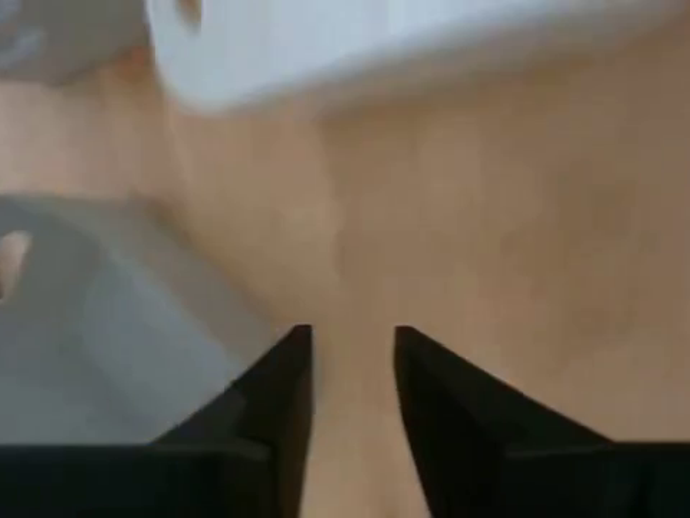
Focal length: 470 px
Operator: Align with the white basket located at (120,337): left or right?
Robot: left
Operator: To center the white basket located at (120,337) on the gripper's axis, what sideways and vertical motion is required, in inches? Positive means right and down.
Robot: -6.0, 4.2
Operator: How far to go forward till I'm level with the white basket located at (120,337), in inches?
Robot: 7.6
